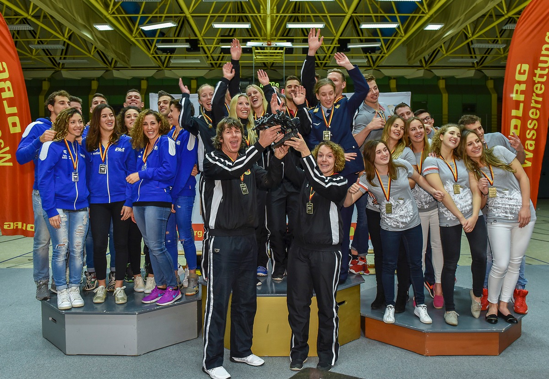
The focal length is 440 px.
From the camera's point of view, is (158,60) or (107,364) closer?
(107,364)

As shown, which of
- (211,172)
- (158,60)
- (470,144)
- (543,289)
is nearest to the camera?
(211,172)

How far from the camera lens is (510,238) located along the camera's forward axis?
11.6ft

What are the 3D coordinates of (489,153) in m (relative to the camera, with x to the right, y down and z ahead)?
(1.76, -0.29, 3.56)

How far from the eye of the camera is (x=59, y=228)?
3463mm

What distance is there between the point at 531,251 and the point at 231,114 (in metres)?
5.90

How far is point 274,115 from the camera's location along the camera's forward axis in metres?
2.79

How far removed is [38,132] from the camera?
3.81 m

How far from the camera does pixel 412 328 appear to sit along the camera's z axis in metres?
3.33

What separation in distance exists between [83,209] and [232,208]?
137 cm

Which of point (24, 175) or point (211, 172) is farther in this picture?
point (24, 175)

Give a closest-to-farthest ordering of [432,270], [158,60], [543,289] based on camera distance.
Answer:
[432,270]
[543,289]
[158,60]

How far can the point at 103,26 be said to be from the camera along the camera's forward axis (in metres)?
11.2

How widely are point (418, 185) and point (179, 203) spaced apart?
2040 millimetres

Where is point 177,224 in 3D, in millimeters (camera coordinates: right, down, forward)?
(-830, 300, 3740)

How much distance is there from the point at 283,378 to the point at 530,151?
3.30 meters

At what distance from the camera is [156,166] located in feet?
11.4

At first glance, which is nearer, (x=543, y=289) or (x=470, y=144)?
(x=470, y=144)

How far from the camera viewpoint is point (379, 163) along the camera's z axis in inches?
135

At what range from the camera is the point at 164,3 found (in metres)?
12.3

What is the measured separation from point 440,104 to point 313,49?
567 inches

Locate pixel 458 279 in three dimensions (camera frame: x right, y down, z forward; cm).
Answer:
(227, 112, 538)

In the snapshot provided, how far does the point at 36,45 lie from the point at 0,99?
401 inches
